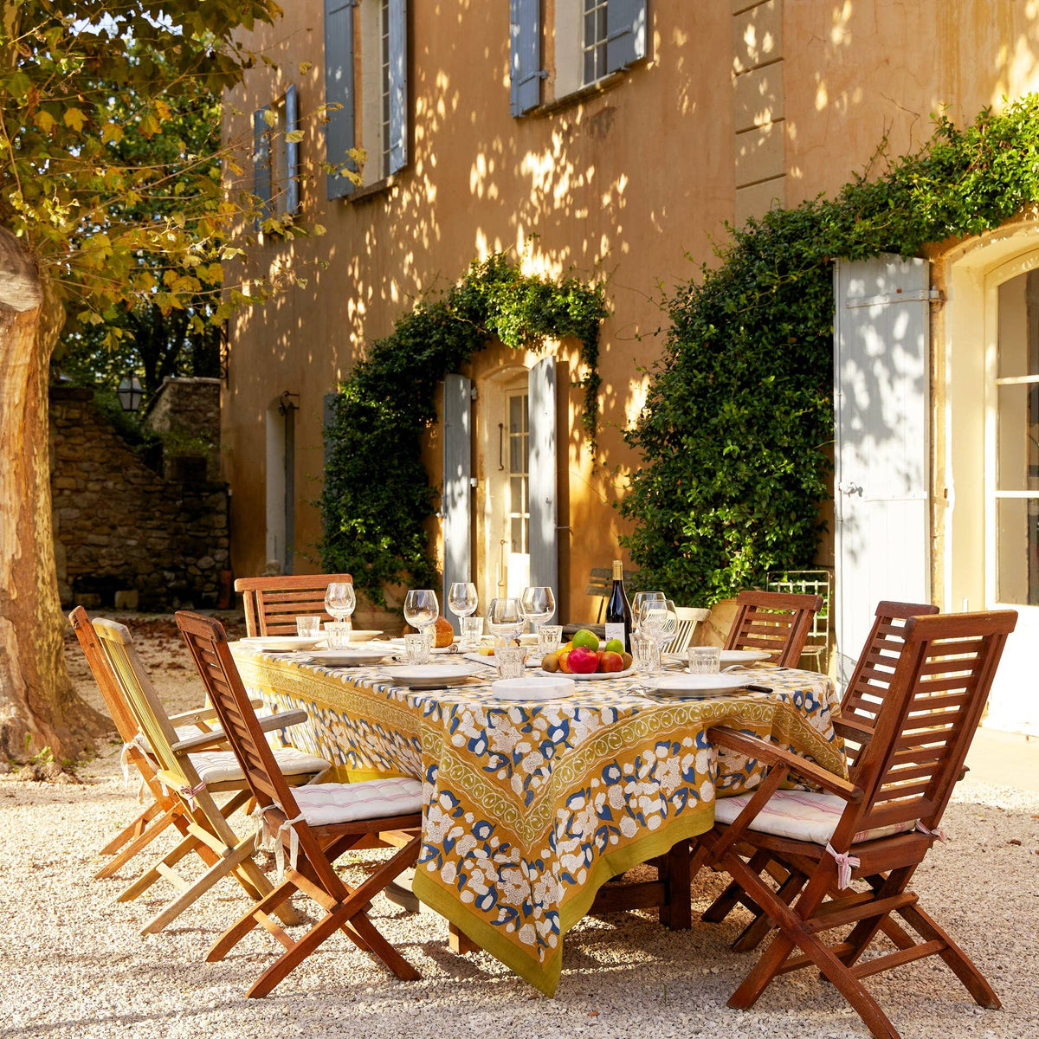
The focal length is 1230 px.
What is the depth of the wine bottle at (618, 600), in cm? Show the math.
Endpoints: (619, 559), (618, 639)
Real span ≈ 24.2 cm
Span in the image = sqrt((619 - 618)^2 + (639 - 559)^2) = 80 px
Depth = focal length * real span / span in the image = 1230 * 24.2 / 80 = 372.1 cm
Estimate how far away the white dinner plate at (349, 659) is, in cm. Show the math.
Endpoints: (308, 655), (389, 655)
Real span ≈ 24.6 cm
Span in the image = 389 - 308 = 81 px
Depth = focal length * real span / span in the image = 1230 * 24.6 / 81 = 373.6 cm
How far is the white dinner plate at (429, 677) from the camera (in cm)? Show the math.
Endpoints: (383, 671), (474, 671)
Real span ≈ 23.9 cm
Span in the image = 474 - 383 = 91 px
Depth = focal length * real span / span in the image = 1230 * 23.9 / 91 = 323.0 cm
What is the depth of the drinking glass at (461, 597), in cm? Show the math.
Endpoints: (461, 581), (461, 618)
Real span ≈ 11.3 cm
Span in the image = 618 - 581 = 37 px
Depth = focal length * real span / span in the image = 1230 * 11.3 / 37 = 375.6 cm
